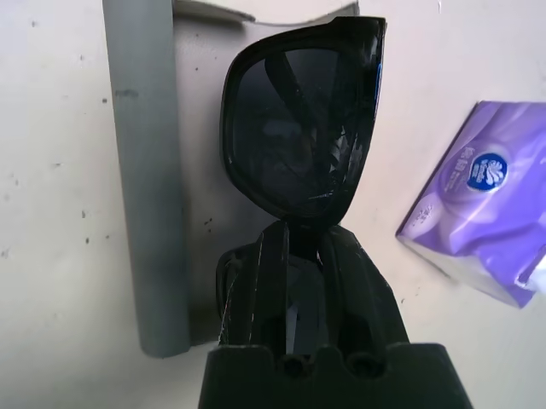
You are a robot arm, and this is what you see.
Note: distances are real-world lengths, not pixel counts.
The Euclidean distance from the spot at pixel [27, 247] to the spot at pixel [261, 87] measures 113mm.
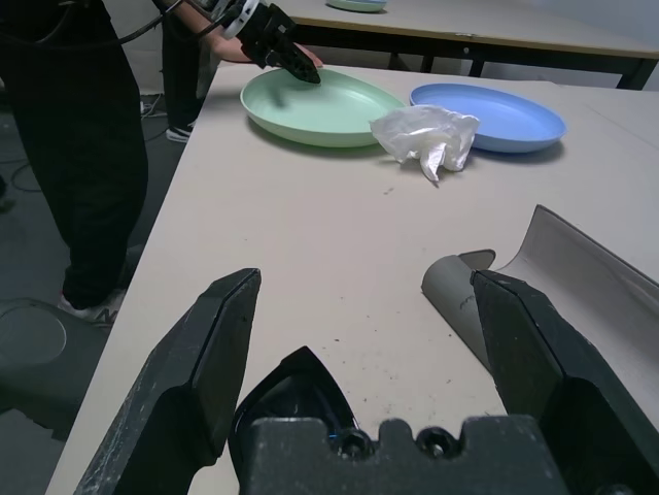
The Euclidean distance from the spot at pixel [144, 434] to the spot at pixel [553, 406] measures 76mm.
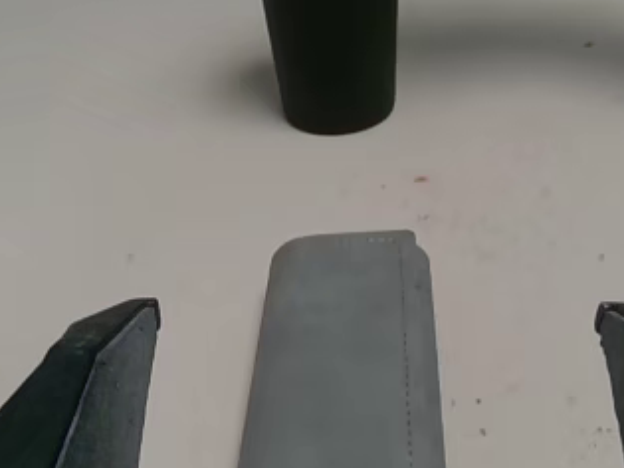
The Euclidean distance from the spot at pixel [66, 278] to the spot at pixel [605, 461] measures 218mm.
